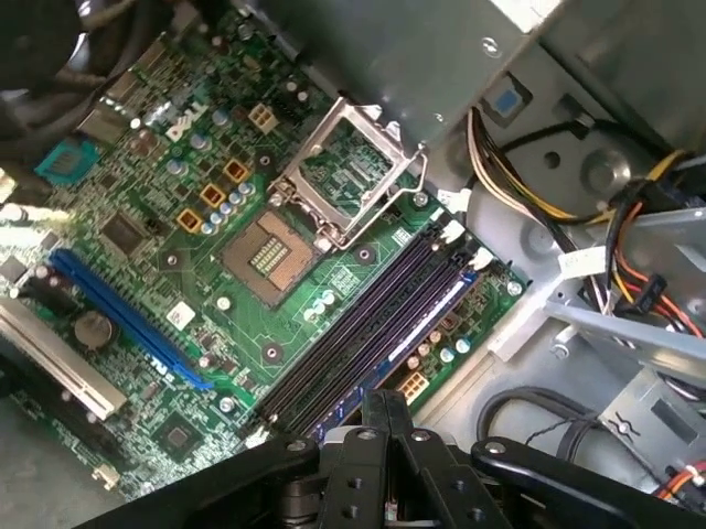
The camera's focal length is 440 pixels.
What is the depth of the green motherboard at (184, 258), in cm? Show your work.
True size ≈ 24.1 cm
Opposite edges: (46, 424), (323, 92)
Size in pixels = √((323 − 46)² + (424 − 92)²) = 432 px
Distance = focal length × true size ÷ size in pixels = 440 × 24.1 ÷ 432 = 24.5 cm
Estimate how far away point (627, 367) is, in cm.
22.8
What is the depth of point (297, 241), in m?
0.237
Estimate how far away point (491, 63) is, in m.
0.117
